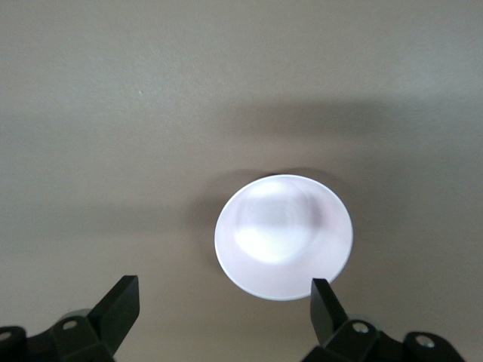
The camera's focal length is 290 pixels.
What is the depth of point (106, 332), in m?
0.116
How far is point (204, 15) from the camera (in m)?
0.250
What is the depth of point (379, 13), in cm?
24.8
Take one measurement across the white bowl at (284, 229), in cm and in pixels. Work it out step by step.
True size ≈ 12.0 cm
Edge pixels: (214, 237), (352, 237)
Size in pixels = 352 − 214 = 138 px
